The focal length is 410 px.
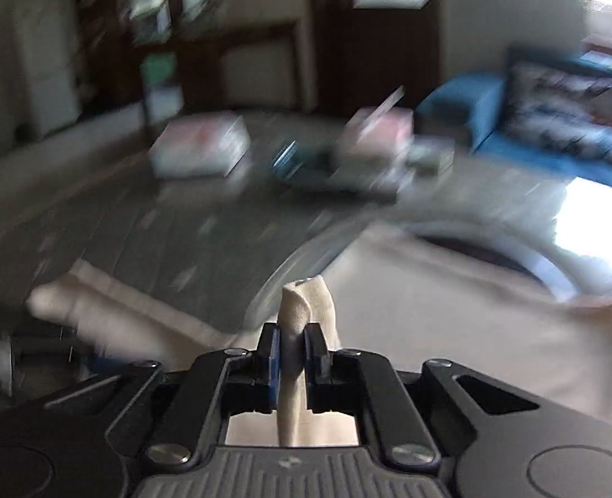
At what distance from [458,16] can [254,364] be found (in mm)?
2278

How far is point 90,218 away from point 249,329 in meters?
0.335

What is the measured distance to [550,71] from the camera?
156.3 cm

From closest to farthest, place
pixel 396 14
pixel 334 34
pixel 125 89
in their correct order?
pixel 396 14
pixel 334 34
pixel 125 89

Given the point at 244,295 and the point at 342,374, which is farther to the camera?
the point at 244,295

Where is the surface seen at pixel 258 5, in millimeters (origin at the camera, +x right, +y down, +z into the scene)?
(-315, -1663, 2468)

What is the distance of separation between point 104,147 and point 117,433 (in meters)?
3.423

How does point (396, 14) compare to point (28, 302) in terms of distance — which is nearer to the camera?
point (28, 302)

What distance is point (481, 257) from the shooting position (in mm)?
410

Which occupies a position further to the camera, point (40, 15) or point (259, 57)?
point (40, 15)

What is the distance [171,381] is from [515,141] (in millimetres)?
1755

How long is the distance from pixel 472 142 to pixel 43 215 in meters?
1.279

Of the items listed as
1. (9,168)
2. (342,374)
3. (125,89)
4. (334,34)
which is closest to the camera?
(342,374)

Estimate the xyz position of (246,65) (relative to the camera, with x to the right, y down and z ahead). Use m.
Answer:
(-0.401, -1.250, 2.618)

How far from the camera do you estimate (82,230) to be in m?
0.503

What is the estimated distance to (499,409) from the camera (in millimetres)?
72

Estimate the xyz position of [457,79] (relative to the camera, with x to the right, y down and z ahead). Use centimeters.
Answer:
(68.2, -74.3, 164.3)

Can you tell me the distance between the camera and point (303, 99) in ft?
8.731

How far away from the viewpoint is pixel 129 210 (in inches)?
21.25

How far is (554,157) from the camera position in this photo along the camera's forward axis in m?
1.375

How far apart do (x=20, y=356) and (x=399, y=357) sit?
0.262m

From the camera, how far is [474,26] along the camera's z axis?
70.89 inches

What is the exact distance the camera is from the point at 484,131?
1440 mm
